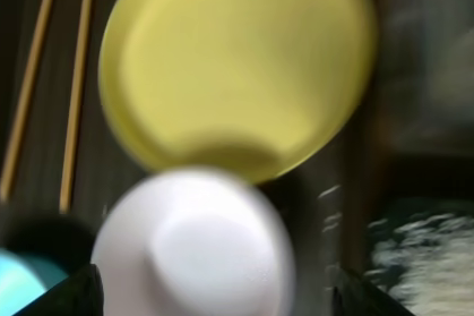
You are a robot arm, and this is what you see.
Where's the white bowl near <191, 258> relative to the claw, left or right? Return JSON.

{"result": "left"}

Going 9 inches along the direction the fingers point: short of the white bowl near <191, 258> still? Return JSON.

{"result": false}

